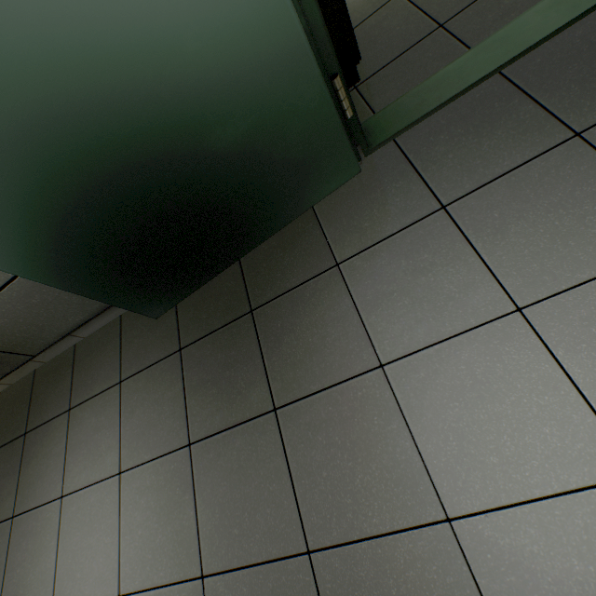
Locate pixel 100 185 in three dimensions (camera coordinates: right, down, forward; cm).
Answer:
(-71, -41, 108)

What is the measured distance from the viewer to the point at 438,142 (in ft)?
4.45

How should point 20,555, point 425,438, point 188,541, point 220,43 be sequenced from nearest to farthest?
point 220,43, point 425,438, point 188,541, point 20,555

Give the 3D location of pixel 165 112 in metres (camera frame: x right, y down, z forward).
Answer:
(-0.43, -0.60, 0.97)

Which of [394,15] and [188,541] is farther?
[394,15]

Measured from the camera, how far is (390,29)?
1.75 metres

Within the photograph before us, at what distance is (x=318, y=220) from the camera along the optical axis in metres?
1.53

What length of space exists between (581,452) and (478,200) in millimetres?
895

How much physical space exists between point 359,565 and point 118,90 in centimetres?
166

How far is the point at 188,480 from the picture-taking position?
54.4 inches

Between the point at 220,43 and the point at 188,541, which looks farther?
the point at 188,541

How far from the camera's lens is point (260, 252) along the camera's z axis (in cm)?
164

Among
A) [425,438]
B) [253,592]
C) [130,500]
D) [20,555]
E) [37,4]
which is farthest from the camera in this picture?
[20,555]

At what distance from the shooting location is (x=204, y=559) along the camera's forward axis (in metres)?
1.22

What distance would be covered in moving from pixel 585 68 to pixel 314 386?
165cm

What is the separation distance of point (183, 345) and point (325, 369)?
34.3 inches

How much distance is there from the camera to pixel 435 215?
1.25 meters

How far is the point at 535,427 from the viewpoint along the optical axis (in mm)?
890

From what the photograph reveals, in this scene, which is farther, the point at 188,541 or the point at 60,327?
the point at 60,327

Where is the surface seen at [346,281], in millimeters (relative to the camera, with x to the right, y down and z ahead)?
(220, -73, 1339)

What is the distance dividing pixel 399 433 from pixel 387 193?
40.4 inches

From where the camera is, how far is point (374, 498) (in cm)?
102

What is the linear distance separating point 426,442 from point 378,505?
27 centimetres
